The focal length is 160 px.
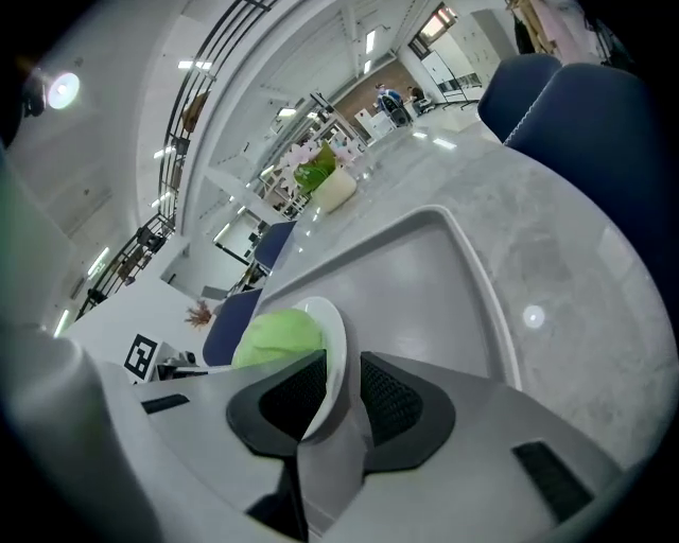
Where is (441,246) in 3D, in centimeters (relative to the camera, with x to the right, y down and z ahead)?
(9.2, -2.4, 13.0)

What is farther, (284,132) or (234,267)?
(234,267)

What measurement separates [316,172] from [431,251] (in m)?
0.357

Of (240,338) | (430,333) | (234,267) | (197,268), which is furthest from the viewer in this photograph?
(234,267)

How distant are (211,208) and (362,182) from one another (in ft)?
18.757

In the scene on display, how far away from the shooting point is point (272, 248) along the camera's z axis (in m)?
0.734

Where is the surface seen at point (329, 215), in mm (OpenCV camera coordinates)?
(-31, -163, 438)

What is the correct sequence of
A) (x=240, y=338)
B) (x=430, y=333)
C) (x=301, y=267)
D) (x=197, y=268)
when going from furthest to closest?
1. (x=197, y=268)
2. (x=240, y=338)
3. (x=301, y=267)
4. (x=430, y=333)

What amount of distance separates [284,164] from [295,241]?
27.0 centimetres

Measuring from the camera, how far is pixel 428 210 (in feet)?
0.427

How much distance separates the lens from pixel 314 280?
0.796 feet

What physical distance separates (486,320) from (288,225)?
36.04 inches

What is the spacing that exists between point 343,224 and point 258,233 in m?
7.680

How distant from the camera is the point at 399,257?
159 mm

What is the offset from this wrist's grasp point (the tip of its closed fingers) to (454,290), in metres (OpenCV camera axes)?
(0.094, -0.040, 0.000)

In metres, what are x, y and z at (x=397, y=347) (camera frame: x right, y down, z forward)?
(0.044, 0.058, 0.114)

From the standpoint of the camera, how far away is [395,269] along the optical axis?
0.511 feet

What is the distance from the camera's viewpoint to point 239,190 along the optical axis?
2429 millimetres

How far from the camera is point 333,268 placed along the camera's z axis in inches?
8.67

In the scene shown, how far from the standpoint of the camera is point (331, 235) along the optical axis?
342 millimetres

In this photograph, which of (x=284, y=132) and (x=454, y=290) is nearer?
(x=454, y=290)

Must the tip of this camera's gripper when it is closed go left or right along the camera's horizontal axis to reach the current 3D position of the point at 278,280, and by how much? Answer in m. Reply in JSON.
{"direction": "left", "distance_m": 0.174}

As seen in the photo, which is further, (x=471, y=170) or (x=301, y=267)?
(x=301, y=267)

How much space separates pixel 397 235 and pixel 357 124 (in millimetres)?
7319

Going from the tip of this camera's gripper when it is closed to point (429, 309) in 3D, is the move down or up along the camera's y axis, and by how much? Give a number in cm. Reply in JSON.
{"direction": "up", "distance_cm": 2.5}

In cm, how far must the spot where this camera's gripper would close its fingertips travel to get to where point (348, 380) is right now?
4.4

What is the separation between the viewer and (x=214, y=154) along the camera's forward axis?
200.0 centimetres
